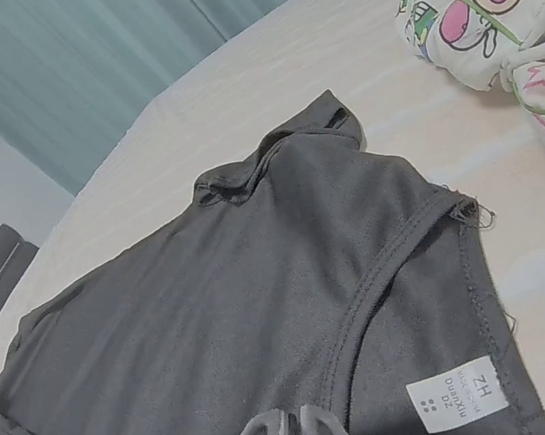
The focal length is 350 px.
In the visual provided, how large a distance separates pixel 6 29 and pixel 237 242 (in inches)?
87.26

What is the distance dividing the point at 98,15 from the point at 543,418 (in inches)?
78.64

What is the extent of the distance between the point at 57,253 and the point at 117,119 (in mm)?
1500

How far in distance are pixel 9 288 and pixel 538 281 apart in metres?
2.415

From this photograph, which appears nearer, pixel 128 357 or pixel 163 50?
pixel 128 357

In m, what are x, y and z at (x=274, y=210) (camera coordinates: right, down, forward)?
(0.001, -0.005, 0.250)

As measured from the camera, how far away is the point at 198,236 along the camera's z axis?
0.983 ft

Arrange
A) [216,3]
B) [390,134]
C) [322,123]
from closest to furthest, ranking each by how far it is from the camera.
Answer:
[390,134] → [322,123] → [216,3]

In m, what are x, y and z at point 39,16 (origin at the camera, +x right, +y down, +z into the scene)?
(-1.216, -1.055, 1.508)

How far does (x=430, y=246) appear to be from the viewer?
15.2 cm

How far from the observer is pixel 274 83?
47.3 centimetres

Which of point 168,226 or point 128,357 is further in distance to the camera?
point 168,226

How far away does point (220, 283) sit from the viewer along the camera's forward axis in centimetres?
23.5

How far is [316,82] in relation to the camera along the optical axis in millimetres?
381

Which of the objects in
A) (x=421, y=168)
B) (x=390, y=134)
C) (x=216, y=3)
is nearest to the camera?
(x=421, y=168)

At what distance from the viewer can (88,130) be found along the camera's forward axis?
6.617 feet

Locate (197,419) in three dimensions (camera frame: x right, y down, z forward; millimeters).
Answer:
(-41, 107, 170)

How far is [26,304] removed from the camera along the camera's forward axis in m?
0.585

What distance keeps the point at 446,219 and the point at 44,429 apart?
352mm

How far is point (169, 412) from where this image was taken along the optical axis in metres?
0.185

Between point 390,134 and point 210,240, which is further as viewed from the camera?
point 210,240

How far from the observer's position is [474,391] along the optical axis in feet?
0.339

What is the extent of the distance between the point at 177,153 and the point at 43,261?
0.469 metres
